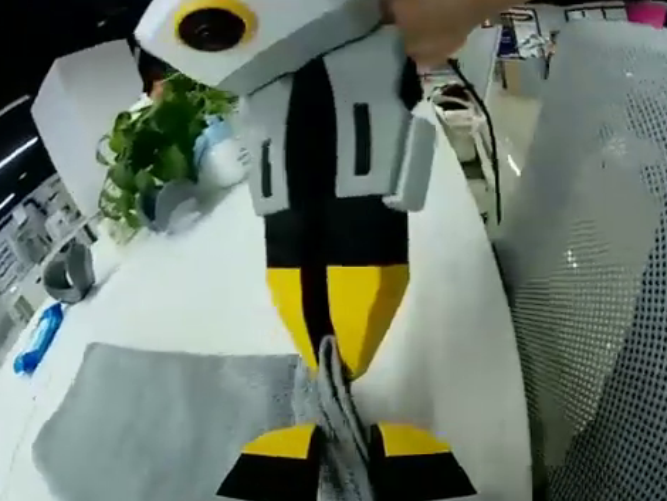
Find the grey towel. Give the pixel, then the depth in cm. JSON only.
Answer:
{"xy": [155, 433], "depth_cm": 16.1}

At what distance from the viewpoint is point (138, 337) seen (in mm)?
269

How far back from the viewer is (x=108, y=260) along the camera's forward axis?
57.8 centimetres

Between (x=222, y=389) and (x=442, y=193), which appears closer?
(x=222, y=389)

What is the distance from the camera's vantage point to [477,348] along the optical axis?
15.3 cm

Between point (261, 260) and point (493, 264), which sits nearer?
point (493, 264)

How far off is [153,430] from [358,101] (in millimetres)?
240

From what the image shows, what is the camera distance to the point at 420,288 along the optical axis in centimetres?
20.6

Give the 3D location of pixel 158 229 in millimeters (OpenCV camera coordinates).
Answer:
(-364, -54, 549)

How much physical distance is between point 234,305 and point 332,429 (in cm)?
17.8

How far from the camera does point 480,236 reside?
23.4 centimetres

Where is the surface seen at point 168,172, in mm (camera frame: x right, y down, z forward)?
(-322, -160, 512)

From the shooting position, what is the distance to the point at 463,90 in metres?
0.991

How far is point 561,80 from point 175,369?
0.362 meters

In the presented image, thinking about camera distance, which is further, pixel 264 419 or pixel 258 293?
pixel 258 293

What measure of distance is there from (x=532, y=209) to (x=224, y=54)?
8.33 inches

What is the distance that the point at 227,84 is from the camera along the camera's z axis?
0.112 m

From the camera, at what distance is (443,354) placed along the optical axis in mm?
158
